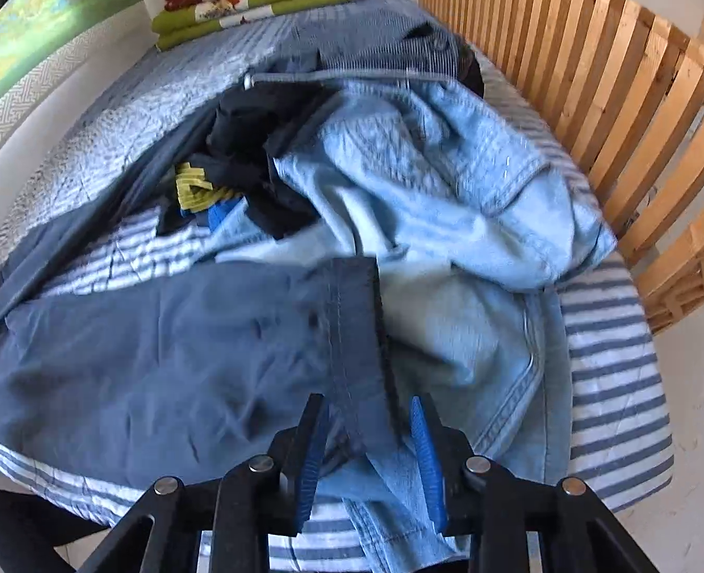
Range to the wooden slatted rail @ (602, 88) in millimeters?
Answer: around 248 mm
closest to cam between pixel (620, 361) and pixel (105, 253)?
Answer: pixel (620, 361)
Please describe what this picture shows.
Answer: The picture shows a two-fingered black gripper in front of a pile of clothing, including light blue denim and dark garments, spread over striped fabric beside a wooden slatted rail.
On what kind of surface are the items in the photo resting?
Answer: The items are resting on a padded surface covered with striped white and blue-grey fabric.
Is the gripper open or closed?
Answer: The gripper is open, with a visible gap between its two fingers.
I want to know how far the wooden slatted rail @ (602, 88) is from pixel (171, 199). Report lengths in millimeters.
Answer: around 547 mm
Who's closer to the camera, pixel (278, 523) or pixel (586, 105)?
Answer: pixel (278, 523)
